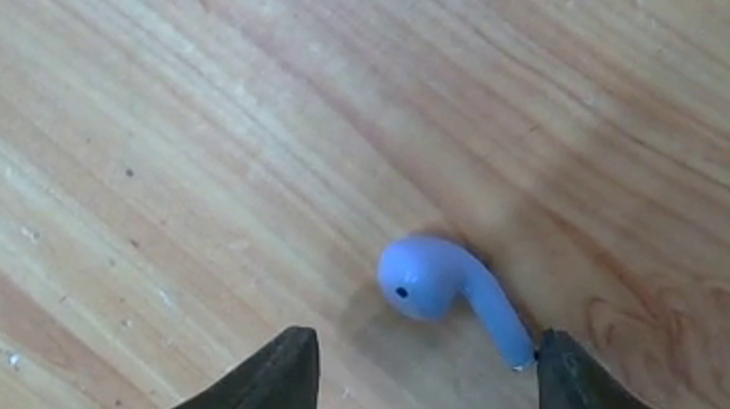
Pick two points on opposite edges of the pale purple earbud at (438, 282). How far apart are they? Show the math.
True size ≈ 2.9 cm
Endpoints: (382, 255), (523, 325)
Size in the image = √((523 - 382)² + (325 - 255)²) = 157 px
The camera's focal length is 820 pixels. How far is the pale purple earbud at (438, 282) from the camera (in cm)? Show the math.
Depth = focal length · true size / size in the image = 820 · 2.9 / 157 = 15.1 cm
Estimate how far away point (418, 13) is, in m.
0.14
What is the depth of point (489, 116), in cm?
13.9
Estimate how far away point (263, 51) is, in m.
0.14
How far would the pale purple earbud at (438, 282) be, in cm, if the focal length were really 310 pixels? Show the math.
Depth = focal length · true size / size in the image = 310 · 2.9 / 157 = 5.7 cm
